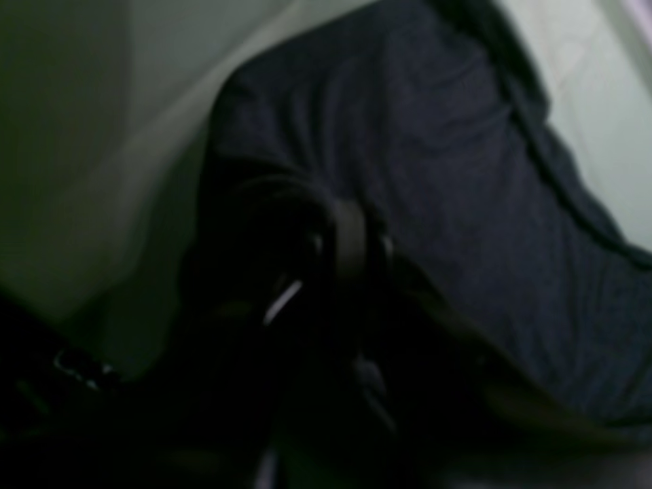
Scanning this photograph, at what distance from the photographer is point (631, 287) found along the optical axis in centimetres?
39.5

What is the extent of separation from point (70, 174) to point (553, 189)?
399 mm

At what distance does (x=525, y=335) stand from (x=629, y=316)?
0.16 metres

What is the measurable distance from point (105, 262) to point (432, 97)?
0.908ft

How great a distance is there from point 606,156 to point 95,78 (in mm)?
497

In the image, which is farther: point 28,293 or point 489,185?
point 489,185

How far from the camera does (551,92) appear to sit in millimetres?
389

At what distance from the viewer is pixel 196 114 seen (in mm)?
242

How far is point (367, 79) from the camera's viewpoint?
11.59 inches

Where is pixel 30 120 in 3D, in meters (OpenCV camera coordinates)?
(-0.162, -0.068, 0.206)

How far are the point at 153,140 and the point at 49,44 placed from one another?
75mm

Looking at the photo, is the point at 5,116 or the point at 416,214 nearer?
the point at 5,116

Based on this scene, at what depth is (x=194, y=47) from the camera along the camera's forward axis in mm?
248

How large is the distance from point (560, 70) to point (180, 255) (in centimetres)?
43.9

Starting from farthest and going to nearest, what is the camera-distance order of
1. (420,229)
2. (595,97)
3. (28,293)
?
(595,97)
(420,229)
(28,293)

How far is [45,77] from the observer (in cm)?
21.2

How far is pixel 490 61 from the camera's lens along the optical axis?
350mm

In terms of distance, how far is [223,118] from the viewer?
0.24 meters

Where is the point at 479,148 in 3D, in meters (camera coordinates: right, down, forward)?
(0.139, -0.087, 0.329)

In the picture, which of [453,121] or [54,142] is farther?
[453,121]

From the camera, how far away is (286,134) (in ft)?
0.85

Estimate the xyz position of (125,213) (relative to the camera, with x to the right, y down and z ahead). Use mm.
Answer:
(-116, -18, 218)

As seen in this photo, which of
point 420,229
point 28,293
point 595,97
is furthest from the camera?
point 595,97
